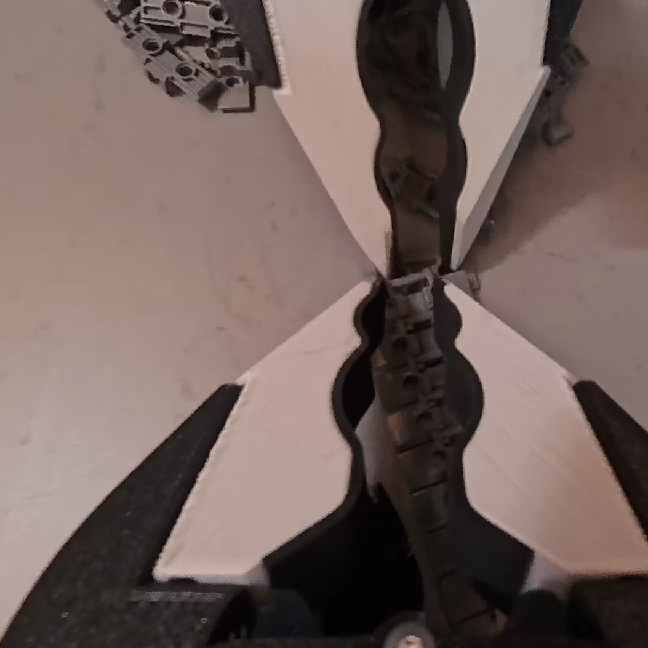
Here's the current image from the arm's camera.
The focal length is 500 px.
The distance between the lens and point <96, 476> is 155 mm.
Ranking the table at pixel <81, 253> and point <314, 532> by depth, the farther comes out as the table at pixel <81, 253>.
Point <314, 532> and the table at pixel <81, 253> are 142 mm apart.
